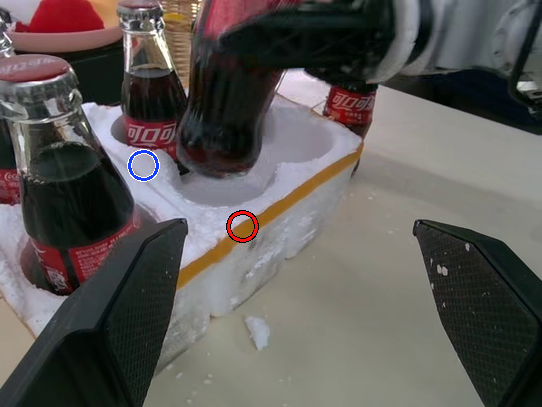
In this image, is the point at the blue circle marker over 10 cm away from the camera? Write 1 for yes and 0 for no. 1
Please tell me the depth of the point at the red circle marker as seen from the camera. 19.1 cm
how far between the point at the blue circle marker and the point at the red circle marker 8.5 cm
